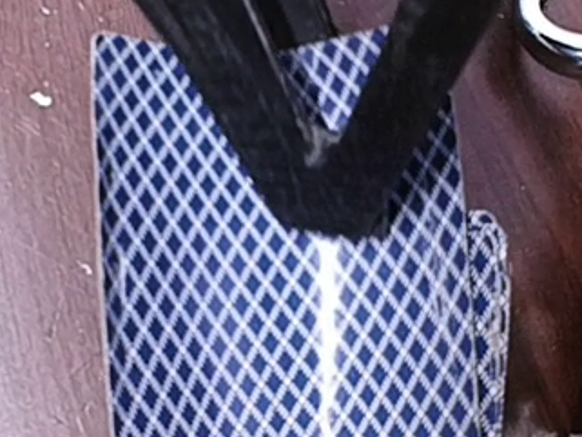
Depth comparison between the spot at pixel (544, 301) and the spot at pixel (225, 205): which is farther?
The spot at pixel (544, 301).

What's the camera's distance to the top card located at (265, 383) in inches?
3 inches.

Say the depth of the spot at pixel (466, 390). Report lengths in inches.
3 inches.

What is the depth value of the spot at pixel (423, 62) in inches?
3 inches.

